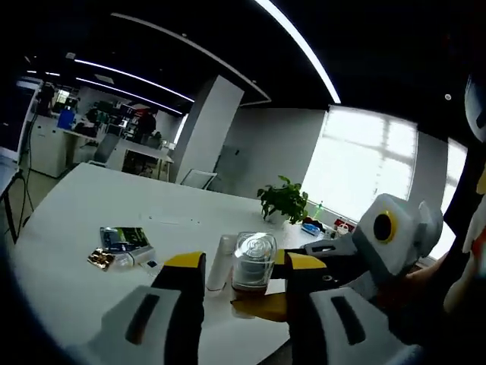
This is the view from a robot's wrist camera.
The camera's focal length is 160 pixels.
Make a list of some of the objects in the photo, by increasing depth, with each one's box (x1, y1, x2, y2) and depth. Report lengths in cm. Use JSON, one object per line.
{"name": "white cylindrical bottle", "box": [112, 246, 155, 271], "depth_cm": 26.2}
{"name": "white cylindrical bottle", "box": [206, 235, 237, 296], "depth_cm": 29.5}
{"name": "green potted plant", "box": [257, 176, 308, 224], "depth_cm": 103.1}
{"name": "gray office chair", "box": [181, 169, 217, 189], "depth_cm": 142.6}

